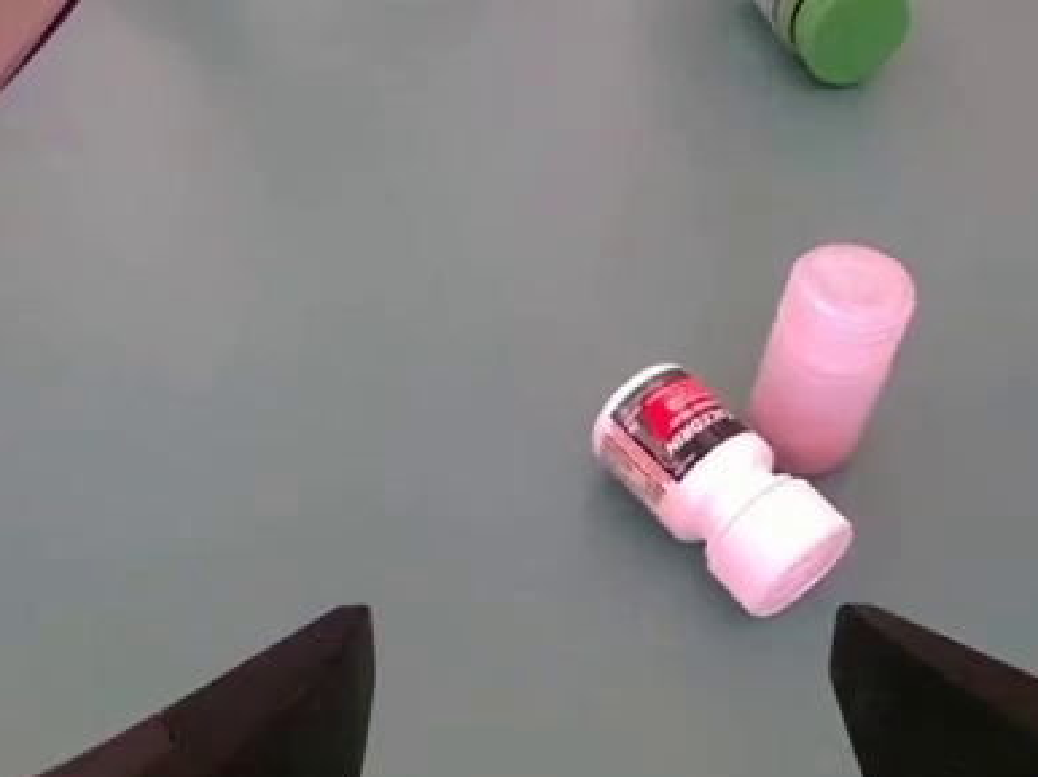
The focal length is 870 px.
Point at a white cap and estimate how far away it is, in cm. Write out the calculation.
Position in the image: (778, 547)
Edge pixels: (732, 594), (825, 501)
Size in pixels = sqrt((825 - 732)^2 + (594 - 501)^2) = 132 px
True size: about 3.2 cm
Depth = focal length * true size / size in pixels = 870 * 3.2 / 132 = 21.1 cm
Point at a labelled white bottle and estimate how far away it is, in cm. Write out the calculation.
Position in the image: (684, 455)
Edge pixels: (619, 388), (813, 582)
Size in pixels = sqrt((813 - 619)^2 + (582 - 388)^2) = 274 px
True size: about 7.0 cm
Depth = focal length * true size / size in pixels = 870 * 7.0 / 274 = 22.2 cm
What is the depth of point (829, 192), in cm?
34.1
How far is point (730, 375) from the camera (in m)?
0.28
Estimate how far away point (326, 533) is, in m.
0.25
